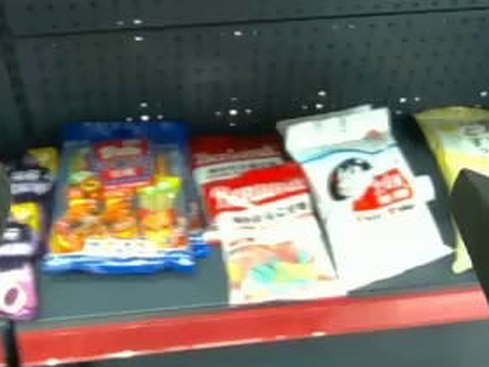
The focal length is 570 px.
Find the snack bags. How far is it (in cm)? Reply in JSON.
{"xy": [123, 194], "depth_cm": 66.7}
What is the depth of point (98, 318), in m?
0.59
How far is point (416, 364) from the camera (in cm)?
97.9
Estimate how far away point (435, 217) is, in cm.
67.8
